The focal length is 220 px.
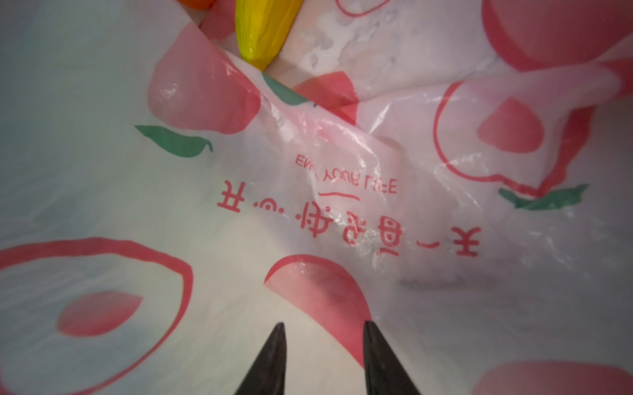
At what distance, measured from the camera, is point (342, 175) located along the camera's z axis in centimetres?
12.3

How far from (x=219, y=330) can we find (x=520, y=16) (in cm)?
22.9

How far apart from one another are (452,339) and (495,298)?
2.7 centimetres

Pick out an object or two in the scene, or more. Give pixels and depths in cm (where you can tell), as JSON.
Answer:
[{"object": "printed film", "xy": [342, 205]}, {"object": "yellow banana", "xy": [264, 30], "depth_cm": 13.5}]

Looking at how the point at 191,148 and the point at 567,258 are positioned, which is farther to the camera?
the point at 191,148

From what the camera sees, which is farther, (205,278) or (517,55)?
(205,278)

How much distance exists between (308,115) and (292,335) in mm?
128

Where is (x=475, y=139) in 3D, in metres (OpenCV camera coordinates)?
(0.070, -0.029, 0.101)

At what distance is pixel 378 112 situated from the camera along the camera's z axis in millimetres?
116

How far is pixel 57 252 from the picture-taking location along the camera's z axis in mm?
165

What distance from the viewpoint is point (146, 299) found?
0.166 metres

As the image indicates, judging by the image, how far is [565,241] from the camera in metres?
0.091

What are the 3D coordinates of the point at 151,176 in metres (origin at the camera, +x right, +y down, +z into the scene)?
(-0.129, -0.021, 0.167)

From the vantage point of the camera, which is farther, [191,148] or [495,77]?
[191,148]

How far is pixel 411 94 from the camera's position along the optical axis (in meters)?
0.110

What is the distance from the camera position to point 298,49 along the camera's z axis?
5.15 inches

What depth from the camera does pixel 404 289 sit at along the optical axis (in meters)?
0.116

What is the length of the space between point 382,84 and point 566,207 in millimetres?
94
